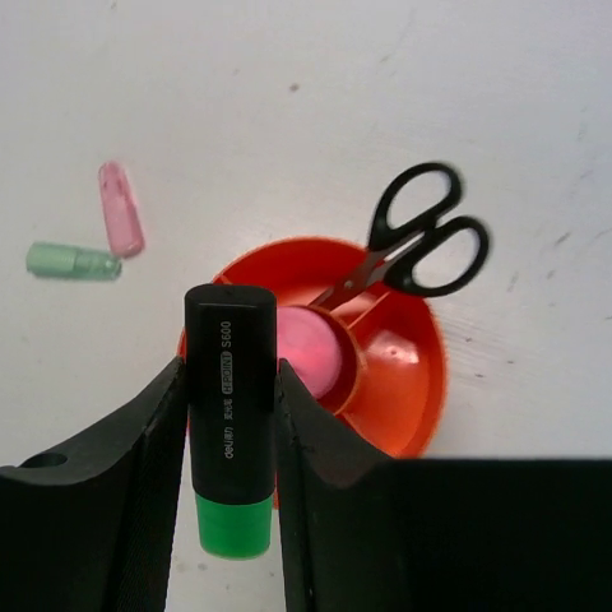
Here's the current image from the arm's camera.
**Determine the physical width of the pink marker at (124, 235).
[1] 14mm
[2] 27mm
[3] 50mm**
2

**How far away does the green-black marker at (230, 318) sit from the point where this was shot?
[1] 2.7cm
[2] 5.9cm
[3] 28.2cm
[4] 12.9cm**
4

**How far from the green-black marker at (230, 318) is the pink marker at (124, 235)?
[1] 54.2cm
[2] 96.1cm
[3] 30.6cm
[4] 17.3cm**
3

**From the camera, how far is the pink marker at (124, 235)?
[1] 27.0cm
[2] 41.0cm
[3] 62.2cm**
2

